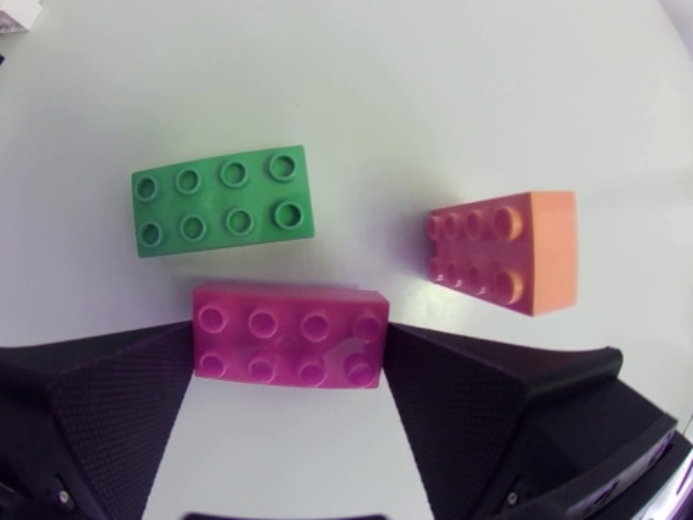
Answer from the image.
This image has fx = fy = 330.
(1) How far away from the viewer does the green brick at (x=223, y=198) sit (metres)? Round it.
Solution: Estimated at 0.10 m.
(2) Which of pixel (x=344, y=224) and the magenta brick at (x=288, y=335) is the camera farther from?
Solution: Pixel (x=344, y=224) is the farther one.
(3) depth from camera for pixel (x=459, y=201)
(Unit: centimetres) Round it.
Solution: About 14 cm.
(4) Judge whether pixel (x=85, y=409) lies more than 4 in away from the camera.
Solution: Nope.
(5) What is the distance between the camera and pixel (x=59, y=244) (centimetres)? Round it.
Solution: 11 cm.
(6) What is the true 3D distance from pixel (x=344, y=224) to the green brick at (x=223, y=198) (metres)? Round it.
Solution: Best guess: 0.05 m.
